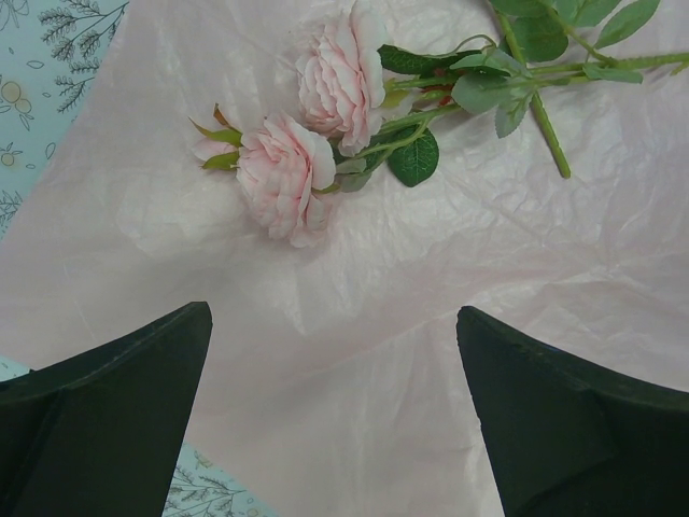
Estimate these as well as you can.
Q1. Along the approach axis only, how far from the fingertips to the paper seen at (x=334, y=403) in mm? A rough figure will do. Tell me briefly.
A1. 35 mm in the pointing direction.

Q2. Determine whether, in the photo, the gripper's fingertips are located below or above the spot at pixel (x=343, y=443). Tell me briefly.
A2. In the photo, the gripper's fingertips are above the spot at pixel (x=343, y=443).

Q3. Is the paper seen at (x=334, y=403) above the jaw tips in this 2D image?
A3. No.

